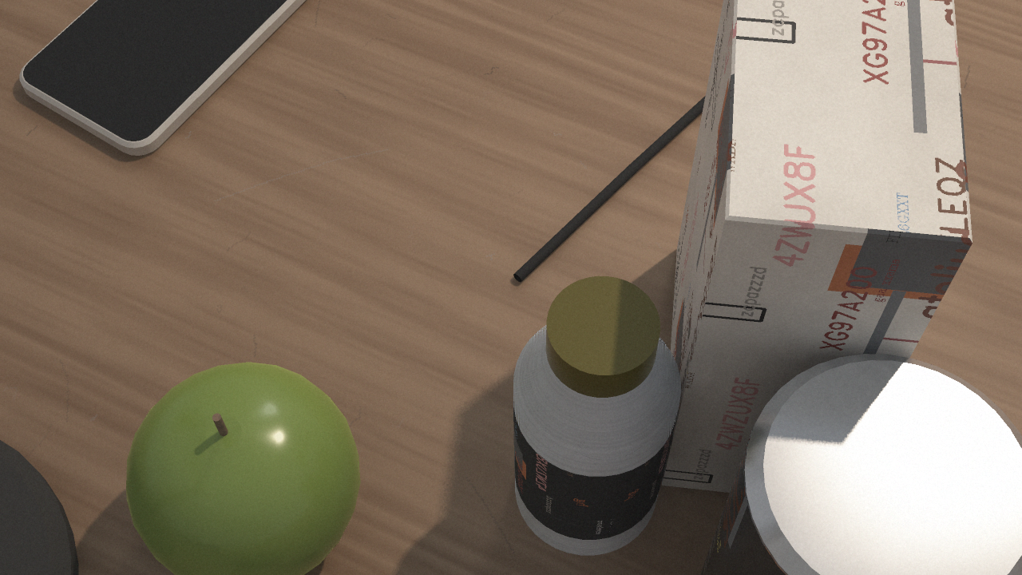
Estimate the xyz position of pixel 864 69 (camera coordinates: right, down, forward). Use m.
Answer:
(0.087, -0.054, 0.319)

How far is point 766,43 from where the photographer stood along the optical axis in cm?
32.4

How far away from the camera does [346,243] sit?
0.487 metres

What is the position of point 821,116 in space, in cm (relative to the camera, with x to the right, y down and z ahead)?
(7.5, -4.1, 31.2)

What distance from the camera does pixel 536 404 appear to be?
35.7 cm

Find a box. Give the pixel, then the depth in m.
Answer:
(812,208), 0.298 m

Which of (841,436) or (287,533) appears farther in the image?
(287,533)

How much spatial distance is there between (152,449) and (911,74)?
0.235 metres

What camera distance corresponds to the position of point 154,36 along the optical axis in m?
0.530

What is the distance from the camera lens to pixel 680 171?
50.2 centimetres

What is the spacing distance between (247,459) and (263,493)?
11 mm

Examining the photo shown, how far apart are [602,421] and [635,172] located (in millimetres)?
173

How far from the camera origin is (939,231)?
294 millimetres

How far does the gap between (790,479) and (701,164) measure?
0.115 m

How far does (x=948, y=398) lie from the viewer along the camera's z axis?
32.9 centimetres

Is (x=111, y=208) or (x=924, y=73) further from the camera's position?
(x=111, y=208)

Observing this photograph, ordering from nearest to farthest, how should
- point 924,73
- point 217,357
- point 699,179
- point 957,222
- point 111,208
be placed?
point 957,222 < point 924,73 < point 699,179 < point 217,357 < point 111,208

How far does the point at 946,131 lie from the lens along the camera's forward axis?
30.9 centimetres
